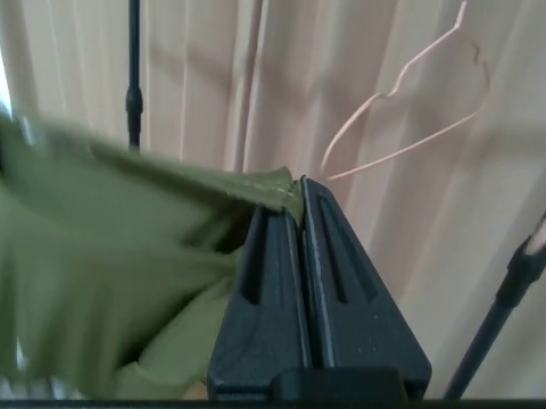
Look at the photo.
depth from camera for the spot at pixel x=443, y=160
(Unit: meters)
0.731 metres.
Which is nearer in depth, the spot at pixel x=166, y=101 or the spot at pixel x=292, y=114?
The spot at pixel x=292, y=114.
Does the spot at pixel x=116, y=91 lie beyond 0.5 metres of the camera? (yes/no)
Yes.
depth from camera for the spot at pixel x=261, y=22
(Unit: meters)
0.775 metres.
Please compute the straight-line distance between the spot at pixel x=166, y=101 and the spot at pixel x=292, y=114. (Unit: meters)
0.386 metres.
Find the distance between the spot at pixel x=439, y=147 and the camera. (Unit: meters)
0.725 metres.
